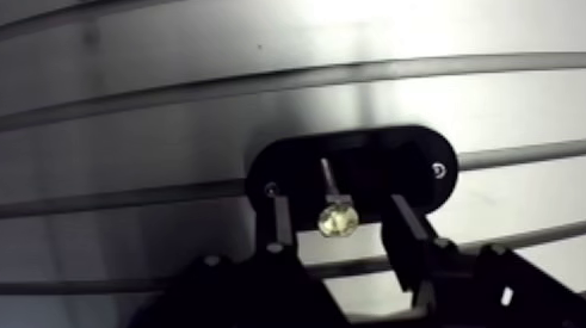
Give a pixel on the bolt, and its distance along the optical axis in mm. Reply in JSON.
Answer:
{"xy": [337, 220], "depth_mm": 178}

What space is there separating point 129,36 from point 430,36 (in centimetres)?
14.8

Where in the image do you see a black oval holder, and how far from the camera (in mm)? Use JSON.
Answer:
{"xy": [407, 161], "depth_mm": 210}

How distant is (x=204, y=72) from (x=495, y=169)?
6.24 inches

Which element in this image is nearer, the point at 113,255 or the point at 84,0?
the point at 84,0

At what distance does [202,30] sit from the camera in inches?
8.25

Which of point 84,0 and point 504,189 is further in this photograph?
point 504,189

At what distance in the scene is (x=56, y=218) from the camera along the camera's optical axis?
0.226 m

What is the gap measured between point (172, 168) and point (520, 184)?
0.186 meters

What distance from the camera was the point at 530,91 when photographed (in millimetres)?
220

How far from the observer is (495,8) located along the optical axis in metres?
0.211

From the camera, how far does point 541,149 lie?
23.4cm

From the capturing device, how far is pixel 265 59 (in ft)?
0.699

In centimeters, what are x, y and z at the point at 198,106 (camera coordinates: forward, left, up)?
(21.7, 4.5, 2.8)

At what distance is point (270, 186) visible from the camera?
215 millimetres

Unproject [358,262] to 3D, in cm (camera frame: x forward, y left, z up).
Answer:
(24.3, -3.6, -5.3)

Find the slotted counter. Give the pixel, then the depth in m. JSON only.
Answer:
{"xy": [232, 84], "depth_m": 0.220}

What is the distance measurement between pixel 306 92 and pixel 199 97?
52 millimetres

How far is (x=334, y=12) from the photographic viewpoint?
0.210 meters
